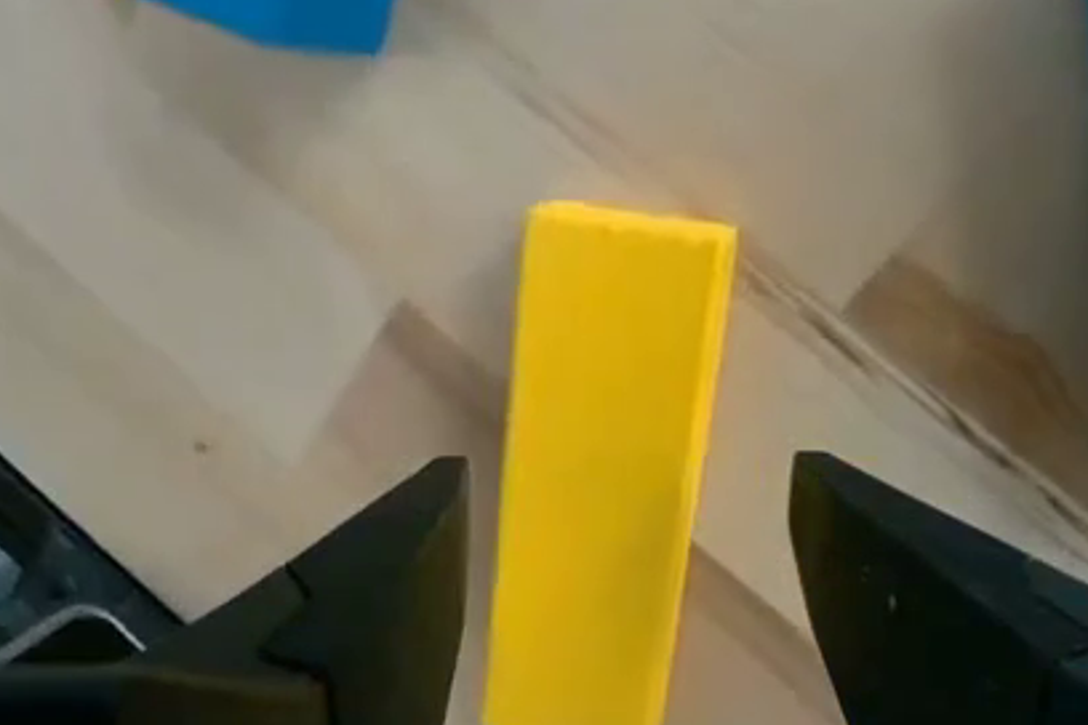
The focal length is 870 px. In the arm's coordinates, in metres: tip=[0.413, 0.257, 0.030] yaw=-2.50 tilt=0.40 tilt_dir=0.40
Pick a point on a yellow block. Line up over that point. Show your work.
Yellow block: pixel (628, 273)
Where the gripper would land: (668, 450)
Gap right in the picture ≈ -0.007 m
Gap up in the picture ≈ 0.024 m
Picture right, in the arm's axes = (cos(yaw), sin(yaw)) = (cos(-2.50), sin(-2.50)) = (-0.801, -0.598)
Picture up, in the arm's axes = (-sin(yaw), cos(yaw)) = (0.598, -0.801)
Move = gap right * picture right + gap up * picture up = -0.007 * (-0.801, -0.598) + 0.024 * (0.598, -0.801) = (0.020, -0.015) m
Goal = tip + move = (0.413, 0.257) + (0.020, -0.015) = (0.433, 0.242) m
Distance to move = sqrt(0.020^2 + (-0.015)^2) = 0.025 m
Already lined up (within 0.02 m)? 0.025 >= 0.02, so no
